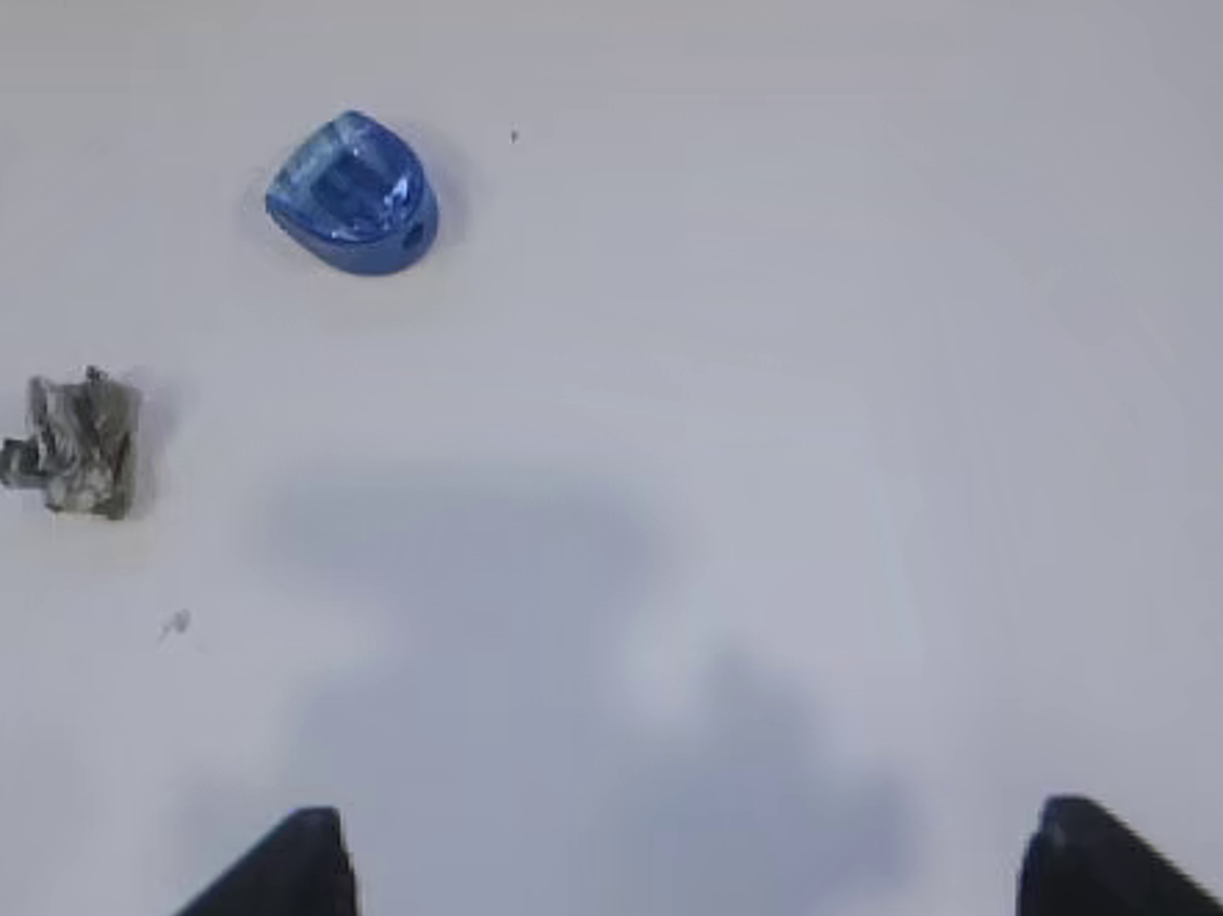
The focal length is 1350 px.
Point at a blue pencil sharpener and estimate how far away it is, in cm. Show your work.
Location: (350, 195)
Endpoints: (297, 152), (426, 248)
Span in the image = √((426 - 297)² + (248 - 152)²) = 161 px
Actual span ≈ 4.1 cm
Distance from the camera = focal length · actual span / span in the image = 1350 · 4.1 / 161 = 34.4 cm
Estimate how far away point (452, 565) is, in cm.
33.8
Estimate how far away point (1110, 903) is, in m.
0.10
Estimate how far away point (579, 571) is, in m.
0.34
